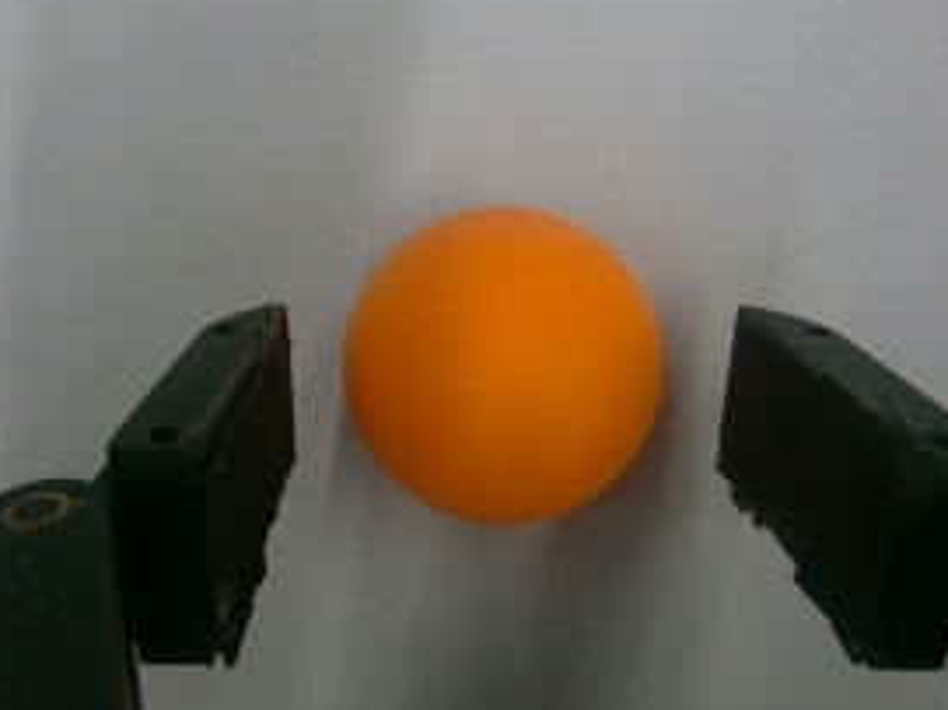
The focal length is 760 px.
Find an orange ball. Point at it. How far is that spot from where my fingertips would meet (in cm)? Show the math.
Where the fingertips would meet: pixel (509, 362), depth ≈ 11.4 cm
Orange ball: pixel (501, 341), depth ≈ 8.6 cm
Forward = object depth - fingertip depth = 8.6 - 11.4 = -2.8 cm
Right of the fingertips ≈ -0.3 cm
Down from the fingertips ≈ -0.4 cm
Straight-line distance = √(forward² + right² + down²) = √((-2.8)² + (-0.3)² + (-0.4)²) = 2.8 cm
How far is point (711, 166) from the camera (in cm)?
11.7
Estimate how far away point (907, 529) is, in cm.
6.4
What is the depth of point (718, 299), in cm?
11.8
